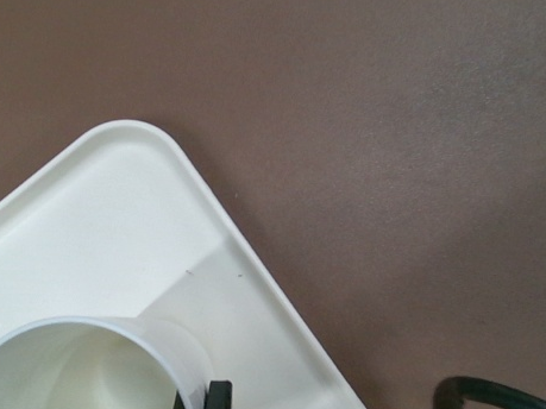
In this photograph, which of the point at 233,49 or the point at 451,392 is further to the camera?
the point at 233,49

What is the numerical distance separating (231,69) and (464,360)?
166mm

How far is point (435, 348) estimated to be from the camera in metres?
0.196

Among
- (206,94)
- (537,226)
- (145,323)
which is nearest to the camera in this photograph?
(145,323)

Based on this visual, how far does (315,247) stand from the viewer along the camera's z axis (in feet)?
0.678

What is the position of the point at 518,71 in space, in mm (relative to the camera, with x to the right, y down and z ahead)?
(104, -56, 210)

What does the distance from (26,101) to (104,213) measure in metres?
0.074

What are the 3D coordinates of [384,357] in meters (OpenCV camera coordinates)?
(0.048, 0.066, 0.198)

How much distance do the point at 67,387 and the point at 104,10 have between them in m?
0.180

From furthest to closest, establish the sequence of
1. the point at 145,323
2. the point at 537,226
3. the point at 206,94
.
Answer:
the point at 206,94, the point at 537,226, the point at 145,323

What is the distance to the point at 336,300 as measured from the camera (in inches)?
7.98

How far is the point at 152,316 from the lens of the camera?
0.675ft

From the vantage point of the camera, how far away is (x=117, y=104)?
8.82 inches

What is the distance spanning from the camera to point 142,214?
212 millimetres

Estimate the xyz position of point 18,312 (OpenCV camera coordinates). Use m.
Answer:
(-0.124, 0.052, 0.211)

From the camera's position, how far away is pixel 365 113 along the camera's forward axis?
21.3 cm

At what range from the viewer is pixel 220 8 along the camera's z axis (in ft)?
0.742

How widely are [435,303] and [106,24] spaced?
8.06 inches

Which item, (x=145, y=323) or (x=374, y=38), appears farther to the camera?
(x=374, y=38)

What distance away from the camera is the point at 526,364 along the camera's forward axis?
0.193 metres

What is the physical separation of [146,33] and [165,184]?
0.253 feet

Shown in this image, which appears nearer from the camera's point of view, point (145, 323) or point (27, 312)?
point (145, 323)

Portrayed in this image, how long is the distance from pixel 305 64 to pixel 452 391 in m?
0.157
